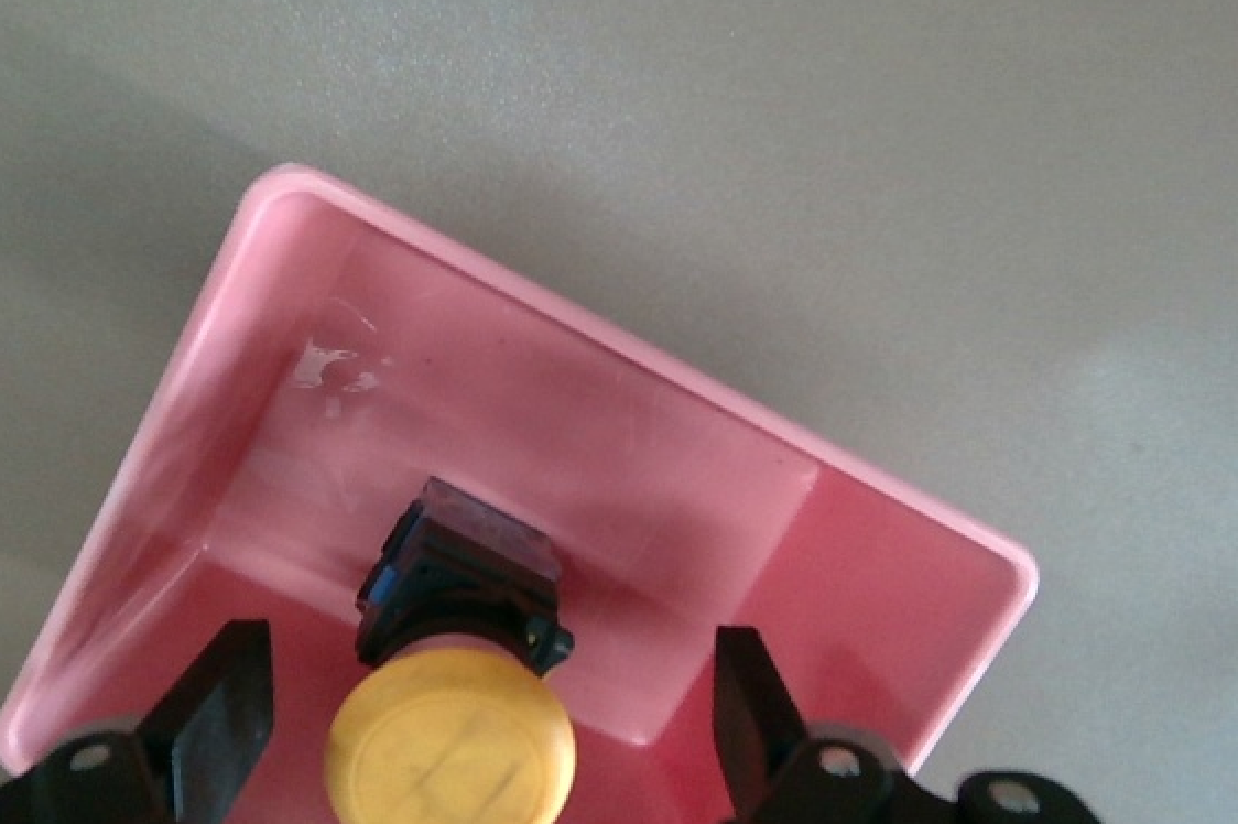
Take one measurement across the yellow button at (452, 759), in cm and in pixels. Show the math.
Actual size: about 3.8 cm
Opposite edges: (327, 759), (573, 759)
Size in the image = 573 - 327 = 246 px
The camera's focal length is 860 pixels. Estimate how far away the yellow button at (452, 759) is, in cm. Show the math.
Distance from the camera = focal length * actual size / size in the image = 860 * 3.8 / 246 = 13.3 cm
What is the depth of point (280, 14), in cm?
18.2
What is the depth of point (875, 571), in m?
0.177
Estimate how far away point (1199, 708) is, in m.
0.237
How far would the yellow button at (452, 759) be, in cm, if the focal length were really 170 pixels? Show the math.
Distance from the camera = focal length * actual size / size in the image = 170 * 3.8 / 246 = 2.6 cm
